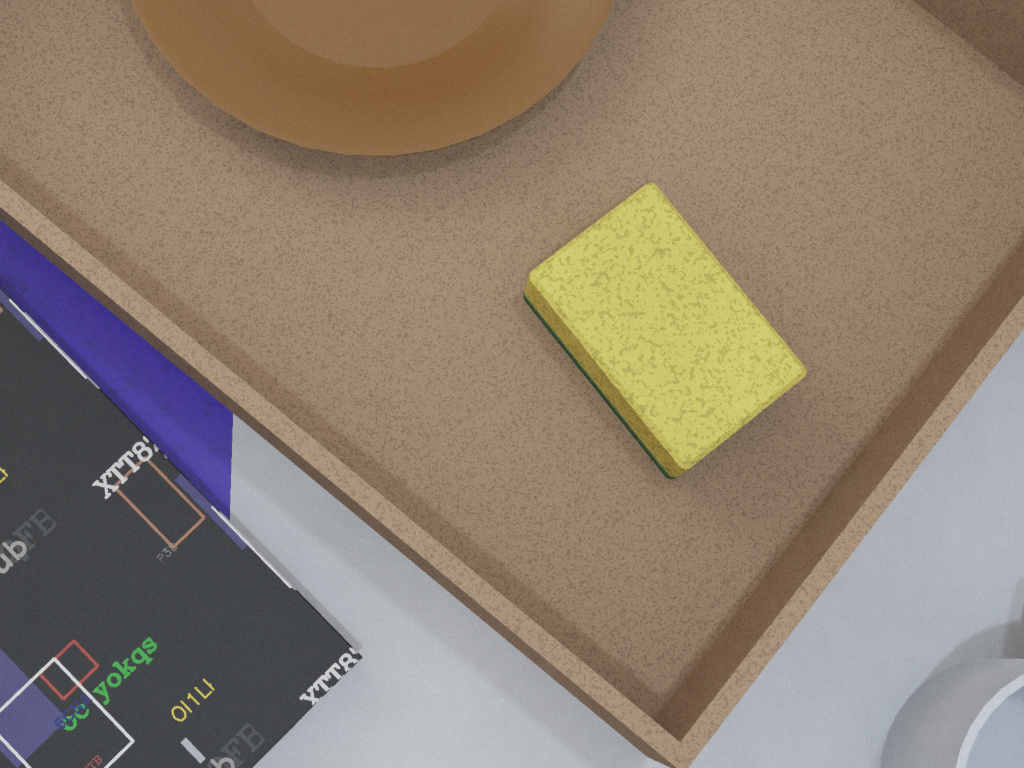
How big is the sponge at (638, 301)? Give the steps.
Actual span ≈ 8.8 cm
Opposite edges: (583, 232), (739, 427)
Apparent span = √((739 − 583)² + (427 − 232)²) = 250 px
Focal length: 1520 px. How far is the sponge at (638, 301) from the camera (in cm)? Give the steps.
Depth = focal length × actual span / apparent span = 1520 × 8.8 / 250 = 53.5 cm
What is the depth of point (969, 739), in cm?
47.8
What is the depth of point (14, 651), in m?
0.52
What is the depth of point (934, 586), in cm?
56.2
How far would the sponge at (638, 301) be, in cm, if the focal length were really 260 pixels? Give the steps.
Depth = focal length × actual span / apparent span = 260 × 8.8 / 250 = 9.2 cm
